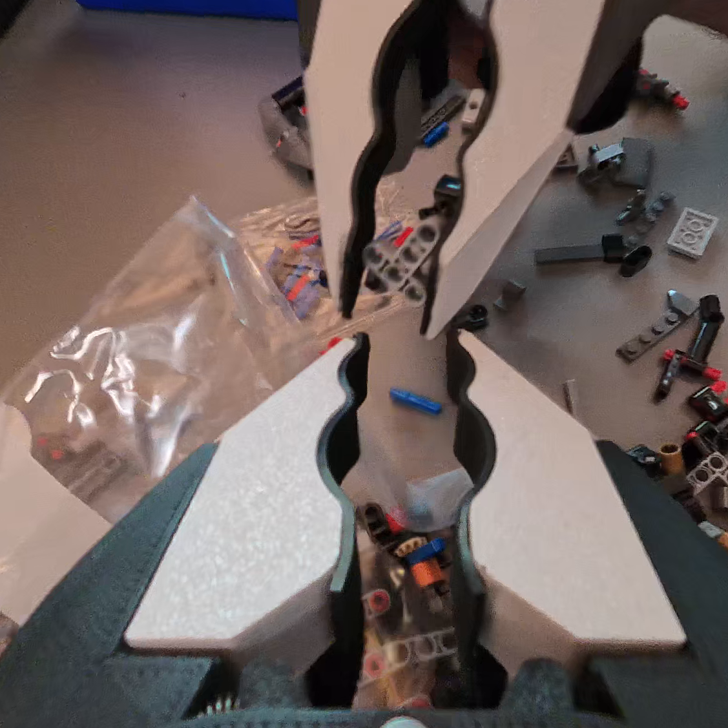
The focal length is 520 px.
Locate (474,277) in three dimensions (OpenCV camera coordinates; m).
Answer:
(0.032, -0.024, 0.146)

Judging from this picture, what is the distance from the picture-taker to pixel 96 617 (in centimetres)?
6.7

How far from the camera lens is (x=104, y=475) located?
20.7 cm

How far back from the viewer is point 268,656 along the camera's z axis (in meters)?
0.064

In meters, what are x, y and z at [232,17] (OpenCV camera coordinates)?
(-0.086, -0.233, 0.377)

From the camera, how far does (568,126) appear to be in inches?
4.99

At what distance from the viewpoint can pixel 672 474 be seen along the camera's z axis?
0.171 meters

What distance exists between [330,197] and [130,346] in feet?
0.358

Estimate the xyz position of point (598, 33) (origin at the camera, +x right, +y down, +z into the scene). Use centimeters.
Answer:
(5.5, -7.6, 12.0)

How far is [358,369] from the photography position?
0.404ft

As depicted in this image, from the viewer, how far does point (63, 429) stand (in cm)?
21.0

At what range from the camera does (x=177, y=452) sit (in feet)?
0.702

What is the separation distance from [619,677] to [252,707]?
4.1cm

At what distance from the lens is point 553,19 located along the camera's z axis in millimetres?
123
